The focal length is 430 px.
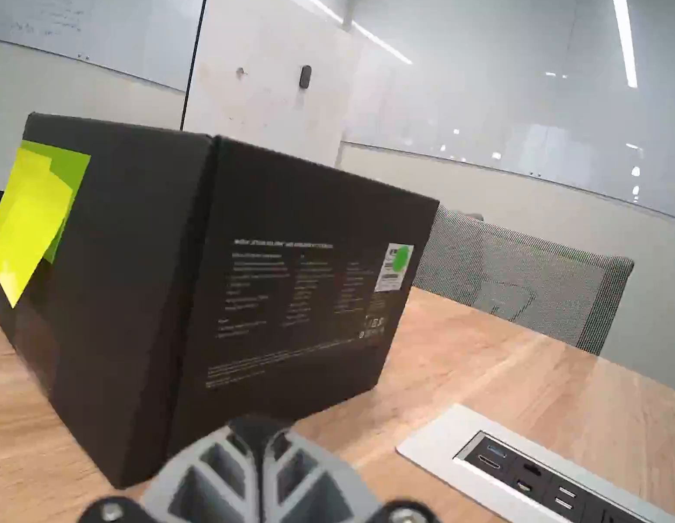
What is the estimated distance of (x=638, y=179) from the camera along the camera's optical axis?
211.4cm

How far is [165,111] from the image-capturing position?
213.5 cm

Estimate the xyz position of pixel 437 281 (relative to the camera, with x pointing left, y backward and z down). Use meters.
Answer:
(-0.223, -0.968, 0.041)

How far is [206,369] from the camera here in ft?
0.580

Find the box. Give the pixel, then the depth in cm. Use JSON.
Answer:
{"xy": [296, 281], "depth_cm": 21.2}

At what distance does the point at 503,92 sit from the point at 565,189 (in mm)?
657

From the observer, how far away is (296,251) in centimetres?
20.4

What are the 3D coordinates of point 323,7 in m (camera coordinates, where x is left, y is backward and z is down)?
(0.065, -2.823, -1.693)

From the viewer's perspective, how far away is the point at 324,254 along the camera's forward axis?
223 mm

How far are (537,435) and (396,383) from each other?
123 millimetres

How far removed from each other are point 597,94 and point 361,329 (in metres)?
2.525

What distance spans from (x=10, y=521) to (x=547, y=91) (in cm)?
277.9

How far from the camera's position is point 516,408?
392 millimetres

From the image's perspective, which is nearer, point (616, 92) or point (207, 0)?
point (207, 0)

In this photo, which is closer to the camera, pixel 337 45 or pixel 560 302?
pixel 560 302

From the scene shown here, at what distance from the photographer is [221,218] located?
6.27 inches

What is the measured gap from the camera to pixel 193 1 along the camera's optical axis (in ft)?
6.856

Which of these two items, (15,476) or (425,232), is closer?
(15,476)
